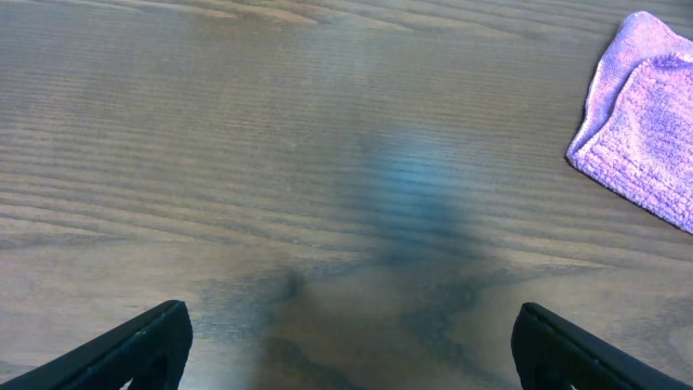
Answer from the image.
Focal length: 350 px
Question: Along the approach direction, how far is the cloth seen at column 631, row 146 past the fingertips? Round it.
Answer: about 15 centimeters

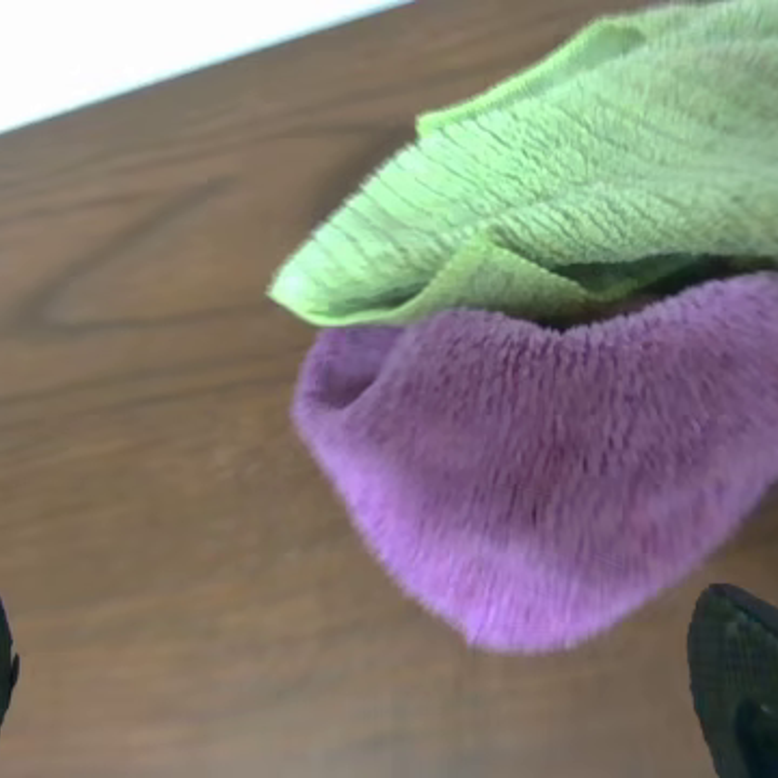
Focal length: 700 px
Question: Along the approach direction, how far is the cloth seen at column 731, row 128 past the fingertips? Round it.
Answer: about 10 centimeters

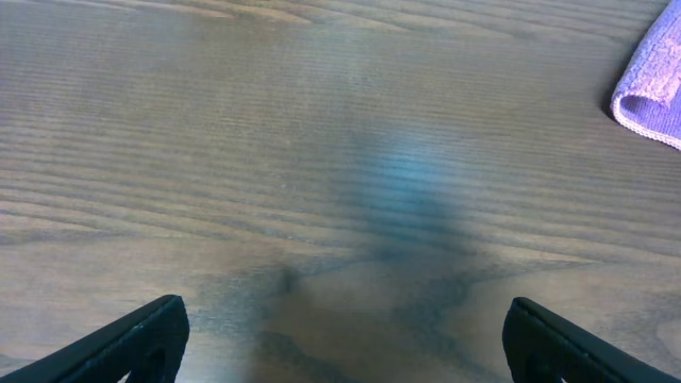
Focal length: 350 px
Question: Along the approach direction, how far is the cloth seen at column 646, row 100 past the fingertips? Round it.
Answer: about 18 centimeters

